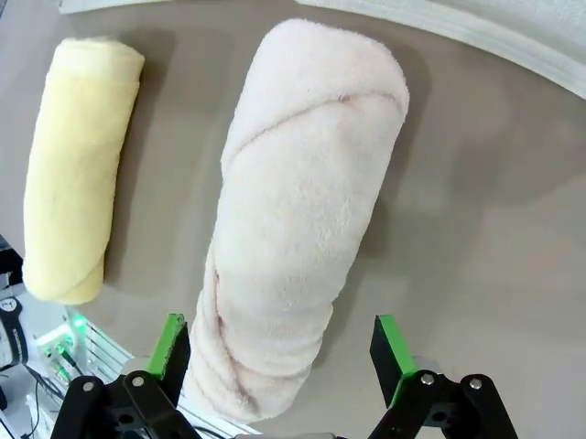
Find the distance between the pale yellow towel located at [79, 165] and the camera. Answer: It's roughly 200 millimetres from the lens.
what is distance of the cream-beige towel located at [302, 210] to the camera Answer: It's roughly 132 millimetres from the lens.
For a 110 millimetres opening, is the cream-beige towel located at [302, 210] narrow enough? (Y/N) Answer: Y
